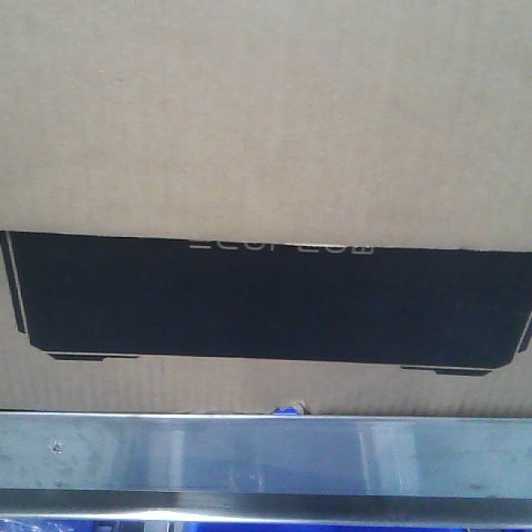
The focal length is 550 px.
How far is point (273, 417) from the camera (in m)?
0.298
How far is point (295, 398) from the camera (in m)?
0.294
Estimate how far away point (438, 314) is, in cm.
26.5
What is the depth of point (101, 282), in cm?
25.6
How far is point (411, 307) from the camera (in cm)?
26.4
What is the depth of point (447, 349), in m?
0.277
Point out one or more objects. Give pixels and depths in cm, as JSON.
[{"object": "brown cardboard box black print", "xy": [50, 237], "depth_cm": 24.5}]
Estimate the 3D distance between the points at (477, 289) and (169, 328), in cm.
14.9
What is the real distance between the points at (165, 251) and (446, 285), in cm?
13.2
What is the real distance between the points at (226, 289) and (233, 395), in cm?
6.7
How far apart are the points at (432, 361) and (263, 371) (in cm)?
8.7
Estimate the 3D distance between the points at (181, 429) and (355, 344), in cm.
10.8
